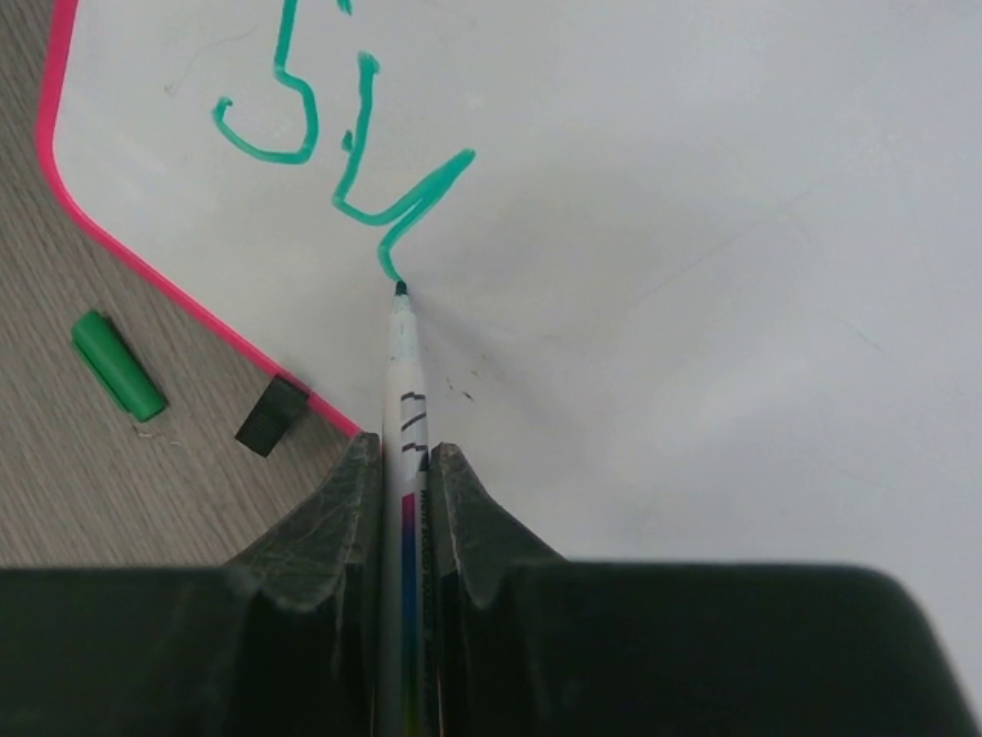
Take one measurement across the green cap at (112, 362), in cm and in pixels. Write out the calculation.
True size ≈ 4.1 cm
Edges: (81, 319), (151, 416)
Size in pixels = √((151 - 81)² + (416 - 319)²) = 120 px
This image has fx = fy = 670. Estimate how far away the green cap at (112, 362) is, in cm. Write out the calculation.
Distance from the camera = focal length × true size / size in pixels = 670 × 4.1 / 120 = 22.9 cm
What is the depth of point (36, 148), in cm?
23.7
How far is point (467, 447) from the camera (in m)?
0.21
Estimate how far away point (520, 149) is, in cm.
15.0
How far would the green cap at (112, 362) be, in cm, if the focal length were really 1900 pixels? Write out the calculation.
Distance from the camera = focal length × true size / size in pixels = 1900 × 4.1 / 120 = 64.9 cm
